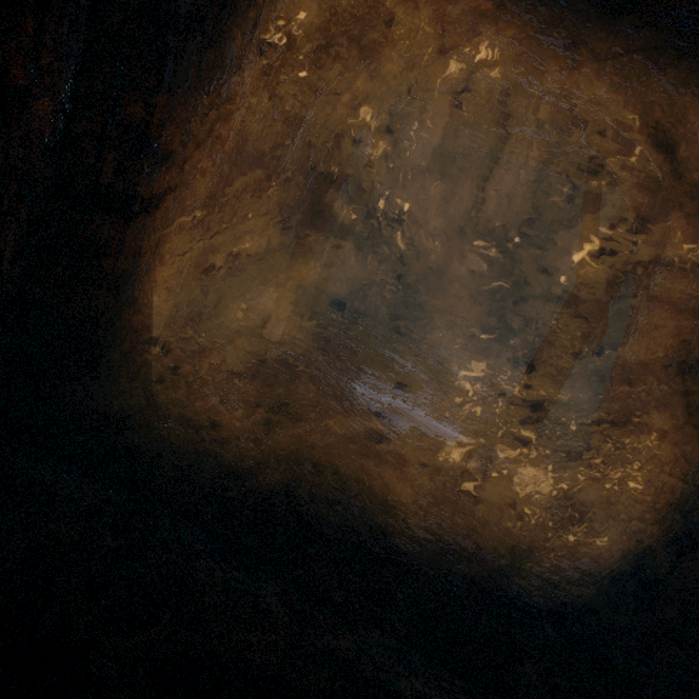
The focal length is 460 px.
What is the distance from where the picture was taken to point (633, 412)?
550 centimetres

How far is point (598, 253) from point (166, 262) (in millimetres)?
5844

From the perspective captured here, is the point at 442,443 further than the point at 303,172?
No

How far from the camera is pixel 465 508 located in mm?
4966

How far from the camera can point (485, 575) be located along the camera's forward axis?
4040 millimetres

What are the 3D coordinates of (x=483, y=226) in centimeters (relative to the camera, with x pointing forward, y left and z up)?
(1115, -318, 298)

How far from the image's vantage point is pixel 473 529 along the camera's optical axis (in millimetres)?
4712

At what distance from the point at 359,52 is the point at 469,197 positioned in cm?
654

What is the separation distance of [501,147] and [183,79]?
23.3 ft

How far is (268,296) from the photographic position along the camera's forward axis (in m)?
8.71

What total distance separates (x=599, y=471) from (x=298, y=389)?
3879 mm

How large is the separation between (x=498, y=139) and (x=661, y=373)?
5115 mm

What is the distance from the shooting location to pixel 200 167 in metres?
4.29

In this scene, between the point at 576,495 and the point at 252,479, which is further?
the point at 576,495

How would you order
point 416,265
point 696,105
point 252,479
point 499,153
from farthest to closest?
point 416,265, point 499,153, point 696,105, point 252,479

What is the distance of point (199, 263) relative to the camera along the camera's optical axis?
5.99 m

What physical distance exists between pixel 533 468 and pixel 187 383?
5036 mm

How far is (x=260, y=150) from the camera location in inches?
214

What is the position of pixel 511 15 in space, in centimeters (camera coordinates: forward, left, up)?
(420, -149, 311)

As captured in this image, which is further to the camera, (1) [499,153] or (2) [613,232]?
(1) [499,153]

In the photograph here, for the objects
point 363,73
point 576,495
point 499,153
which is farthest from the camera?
point 499,153

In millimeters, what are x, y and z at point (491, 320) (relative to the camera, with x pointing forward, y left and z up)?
(12123, -3587, 767)

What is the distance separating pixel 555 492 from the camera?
6564mm
